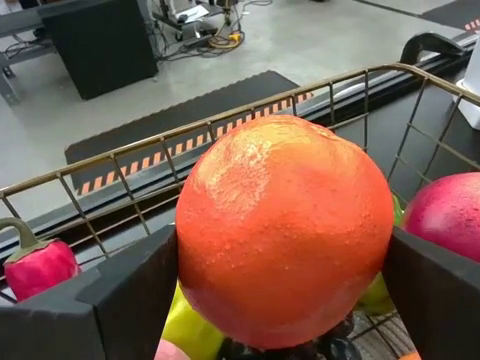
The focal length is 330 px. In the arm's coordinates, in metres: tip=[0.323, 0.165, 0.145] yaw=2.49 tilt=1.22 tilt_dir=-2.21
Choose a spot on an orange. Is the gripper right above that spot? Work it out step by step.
Orange: at (283, 225)
Spot straight below the gripper: (280, 239)
Gap right in the picture ≈ -0.001 m
Gap up in the picture ≈ -0.017 m (as if seen from straight overhead; perspective puts the point's pixel above the landing spot)
Picture right, in the arm's axes = (cos(yaw), sin(yaw)) = (cos(2.49), sin(2.49)) = (-0.795, 0.606)
Picture up, in the arm's axes = (-sin(yaw), cos(yaw)) = (-0.606, -0.795)
Move = gap right × picture right + gap up × picture up = -0.001 × (-0.795, 0.606) + (-0.017) × (-0.606, -0.795) = (0.011, 0.013) m
Target = tip + move = (0.323, 0.165) + (0.011, 0.013) = (0.334, 0.178) m
Length of the move = √(0.011² + 0.013²) = 0.017 m
Lined up (within 0.02 m)? 0.017 < 0.02, so yes
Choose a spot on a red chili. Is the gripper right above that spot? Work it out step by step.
Red chili: at (35, 262)
Spot straight below the gripper: (280, 239)
Gap right in the picture ≈ -0.116 m
Gap up in the picture ≈ 0.021 m (as if seen from straight overhead; perspective puts the point's pixel below the landing spot)
Picture right, in the arm's axes = (cos(yaw), sin(yaw)) = (cos(2.49), sin(2.49)) = (-0.795, 0.606)
Picture up, in the arm's axes = (-sin(yaw), cos(yaw)) = (-0.606, -0.795)
Move = gap right × picture right + gap up × picture up = -0.116 × (-0.795, 0.606) + 0.021 × (-0.606, -0.795) = (0.079, -0.087) m
Target = tip + move = (0.323, 0.165) + (0.079, -0.087) = (0.402, 0.078) m
Length of the move = √(0.079² + (-0.087)²) = 0.118 m
Lined up (within 0.02 m)? 0.118 ≥ 0.02, so no
